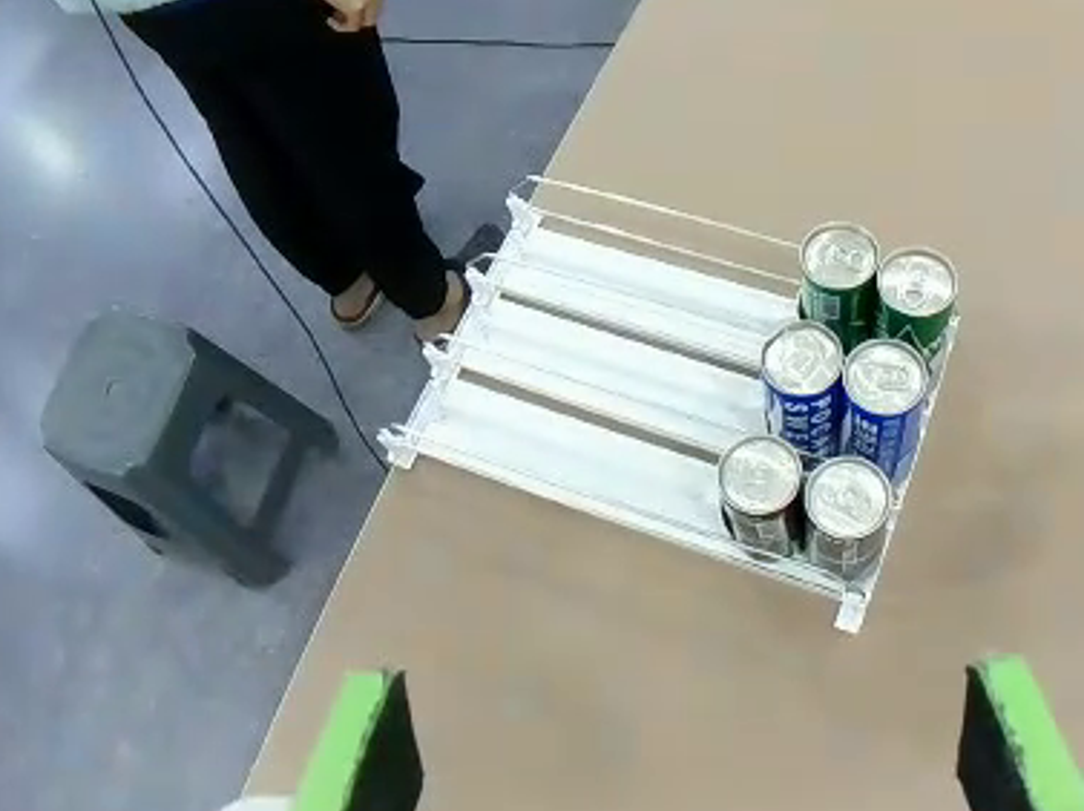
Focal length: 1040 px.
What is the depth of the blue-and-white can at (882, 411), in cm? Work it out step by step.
True span ≈ 4.3 cm
Edges: (849, 411), (921, 411)
Span in pixels = 921 - 849 = 72 px
Depth = focal length · true span / span in pixels = 1040 · 4.3 / 72 = 62.1 cm
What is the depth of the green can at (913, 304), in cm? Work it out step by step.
True span ≈ 4.8 cm
Edges: (879, 303), (954, 307)
Span in pixels = √((954 - 879)² + (307 - 303)²) = 75 px
Depth = focal length · true span / span in pixels = 1040 · 4.8 / 75 = 66.6 cm
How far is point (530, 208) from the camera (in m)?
0.87
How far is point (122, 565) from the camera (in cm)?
174.1
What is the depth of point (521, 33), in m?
2.25
